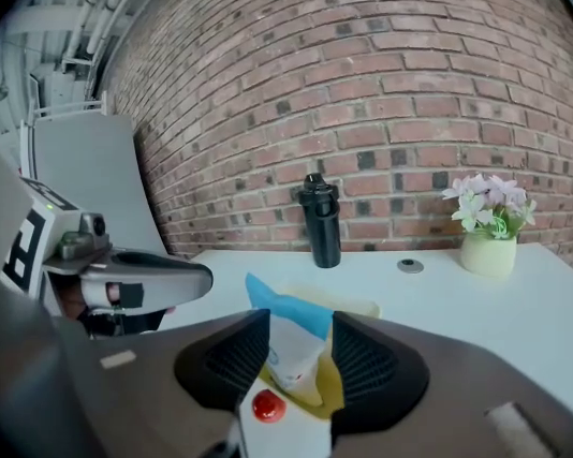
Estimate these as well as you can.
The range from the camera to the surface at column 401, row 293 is 23.2 centimeters.
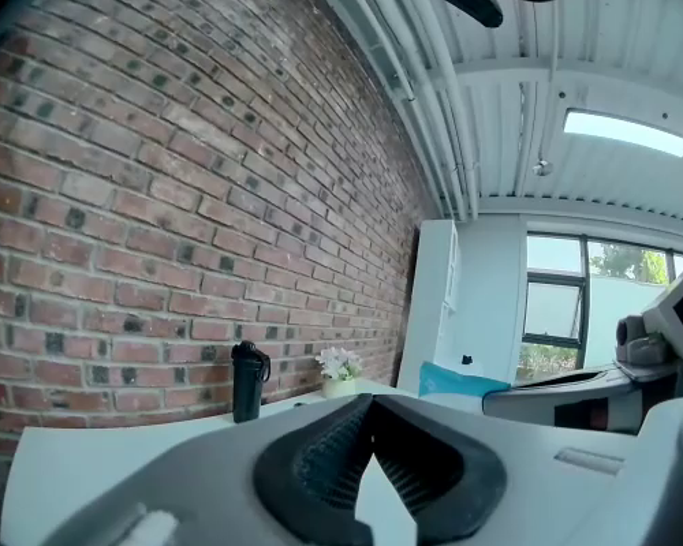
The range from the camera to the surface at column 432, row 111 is 113.3 centimeters.
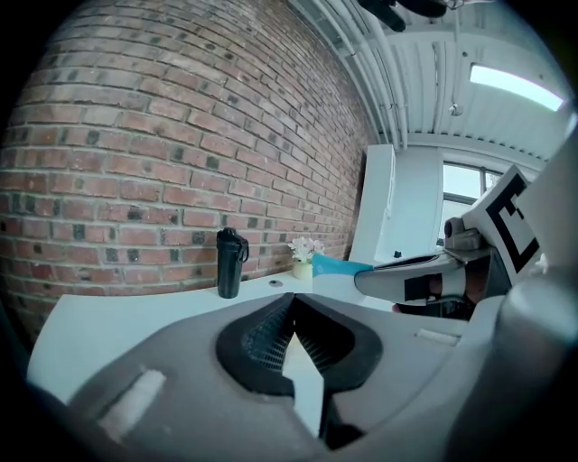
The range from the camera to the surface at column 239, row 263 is 37.3 centimeters.
